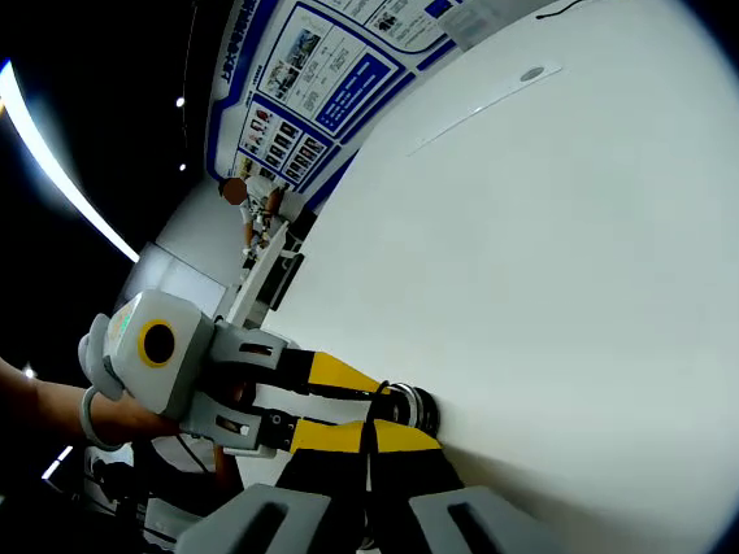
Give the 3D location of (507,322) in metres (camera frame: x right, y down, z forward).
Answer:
(0.073, 0.023, 0.131)

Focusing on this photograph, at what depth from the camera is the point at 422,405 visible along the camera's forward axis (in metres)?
0.126

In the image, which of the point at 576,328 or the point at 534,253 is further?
the point at 534,253

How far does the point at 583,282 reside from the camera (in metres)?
0.103

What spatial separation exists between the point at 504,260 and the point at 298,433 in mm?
157

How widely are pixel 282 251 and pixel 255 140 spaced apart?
71.78 inches

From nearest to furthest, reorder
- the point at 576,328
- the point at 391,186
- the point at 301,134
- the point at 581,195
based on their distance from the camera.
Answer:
the point at 576,328
the point at 581,195
the point at 391,186
the point at 301,134

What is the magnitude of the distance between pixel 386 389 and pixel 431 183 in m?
0.241

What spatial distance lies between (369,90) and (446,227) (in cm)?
230.9

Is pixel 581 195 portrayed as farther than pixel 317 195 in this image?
No

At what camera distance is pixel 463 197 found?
0.760 ft

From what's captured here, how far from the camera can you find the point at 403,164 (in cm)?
42.8

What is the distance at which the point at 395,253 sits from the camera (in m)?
0.280

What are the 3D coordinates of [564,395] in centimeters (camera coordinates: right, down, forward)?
(8.1, 4.8, 8.5)

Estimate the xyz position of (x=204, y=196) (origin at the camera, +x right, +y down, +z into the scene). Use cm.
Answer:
(-276.5, -139.5, 390.4)

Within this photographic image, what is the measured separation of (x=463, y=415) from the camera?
0.121 meters

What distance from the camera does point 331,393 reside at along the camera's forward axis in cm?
14.8

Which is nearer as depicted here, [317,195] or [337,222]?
[337,222]

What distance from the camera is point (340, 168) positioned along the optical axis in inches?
115.54

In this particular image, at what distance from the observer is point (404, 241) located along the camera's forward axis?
0.275m

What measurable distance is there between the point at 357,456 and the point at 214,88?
3.521 metres

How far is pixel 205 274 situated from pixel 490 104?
14.577 feet

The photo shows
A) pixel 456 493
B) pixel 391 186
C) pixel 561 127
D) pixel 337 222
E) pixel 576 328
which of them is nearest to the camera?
pixel 456 493
